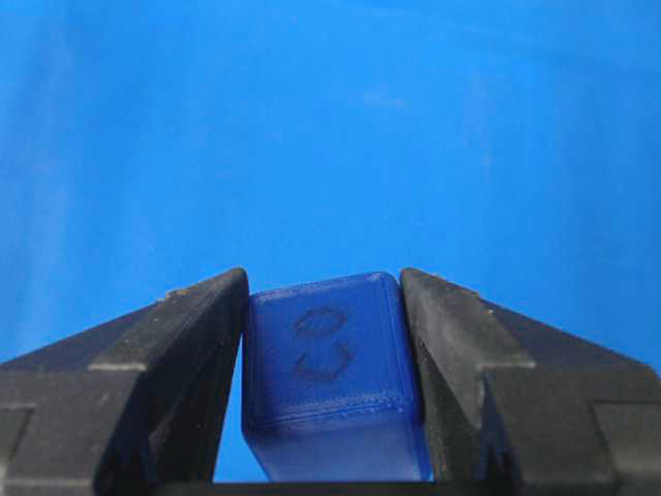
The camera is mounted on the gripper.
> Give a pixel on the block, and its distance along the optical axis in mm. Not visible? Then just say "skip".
column 325, row 362, 130 millimeters
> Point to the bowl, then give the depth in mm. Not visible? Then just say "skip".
skip
